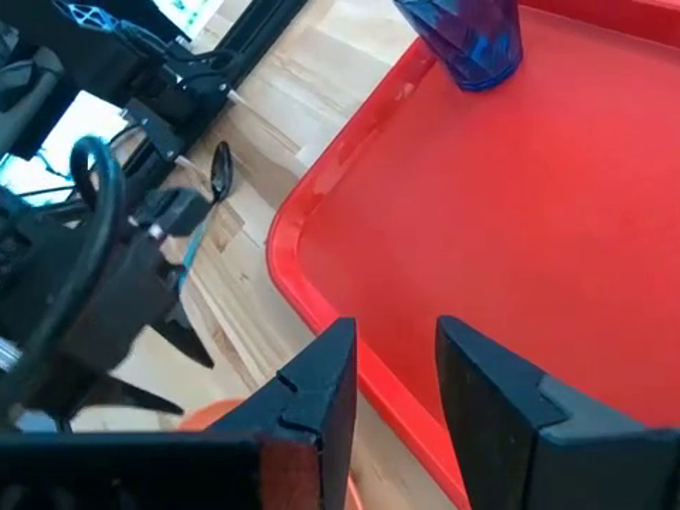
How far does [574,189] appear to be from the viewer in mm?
324

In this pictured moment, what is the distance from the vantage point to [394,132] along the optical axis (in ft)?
1.42

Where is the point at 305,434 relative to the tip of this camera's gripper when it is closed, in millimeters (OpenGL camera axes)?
(-19, -3, 53)

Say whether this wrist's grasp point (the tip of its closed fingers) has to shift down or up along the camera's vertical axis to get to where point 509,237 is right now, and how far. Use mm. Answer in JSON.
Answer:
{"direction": "up", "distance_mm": 32}

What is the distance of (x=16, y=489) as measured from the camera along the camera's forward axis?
0.04 metres

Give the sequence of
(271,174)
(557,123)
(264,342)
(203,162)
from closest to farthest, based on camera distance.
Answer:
(557,123) < (264,342) < (271,174) < (203,162)

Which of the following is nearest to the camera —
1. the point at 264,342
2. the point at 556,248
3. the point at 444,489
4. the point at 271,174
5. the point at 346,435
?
the point at 346,435

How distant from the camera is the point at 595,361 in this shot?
28.0cm

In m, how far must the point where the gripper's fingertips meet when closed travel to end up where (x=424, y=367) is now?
0.24

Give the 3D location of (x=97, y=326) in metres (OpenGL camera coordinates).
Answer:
(-0.103, -0.030, -0.198)

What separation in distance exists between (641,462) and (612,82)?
375 millimetres

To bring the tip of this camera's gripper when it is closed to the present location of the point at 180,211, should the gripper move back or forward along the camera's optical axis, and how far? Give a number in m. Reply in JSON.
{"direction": "forward", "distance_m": 0.158}

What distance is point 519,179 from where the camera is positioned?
34.9cm

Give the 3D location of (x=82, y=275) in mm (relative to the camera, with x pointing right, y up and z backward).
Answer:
(-104, -8, -190)

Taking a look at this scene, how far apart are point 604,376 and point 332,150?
29.4 cm

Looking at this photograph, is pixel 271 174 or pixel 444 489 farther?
pixel 271 174

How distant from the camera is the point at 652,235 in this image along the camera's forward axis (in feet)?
0.94

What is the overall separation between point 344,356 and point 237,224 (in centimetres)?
44.7

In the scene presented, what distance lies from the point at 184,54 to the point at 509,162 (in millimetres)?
446

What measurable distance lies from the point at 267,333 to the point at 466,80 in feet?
0.94

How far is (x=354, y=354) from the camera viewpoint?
0.09m

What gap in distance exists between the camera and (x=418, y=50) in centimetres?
42.9

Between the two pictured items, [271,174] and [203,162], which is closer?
[271,174]

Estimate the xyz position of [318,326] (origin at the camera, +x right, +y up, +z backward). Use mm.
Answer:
(-17, -58, -376)

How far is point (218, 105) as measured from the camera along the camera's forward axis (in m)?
0.59

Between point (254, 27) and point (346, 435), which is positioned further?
point (254, 27)

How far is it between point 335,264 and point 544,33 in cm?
26.8
